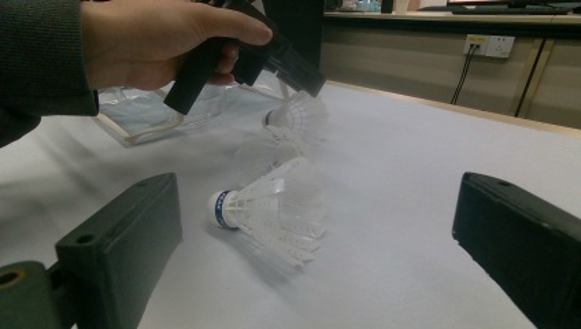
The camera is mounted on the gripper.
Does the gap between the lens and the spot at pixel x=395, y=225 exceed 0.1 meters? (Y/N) Y
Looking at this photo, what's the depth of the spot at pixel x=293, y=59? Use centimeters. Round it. About 27 centimeters
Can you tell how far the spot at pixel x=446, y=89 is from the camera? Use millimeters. About 1475 millimeters
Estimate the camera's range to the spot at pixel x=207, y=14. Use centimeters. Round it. About 22 centimeters
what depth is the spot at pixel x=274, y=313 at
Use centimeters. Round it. About 15 centimeters
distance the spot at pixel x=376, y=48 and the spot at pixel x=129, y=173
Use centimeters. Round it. About 165 centimeters
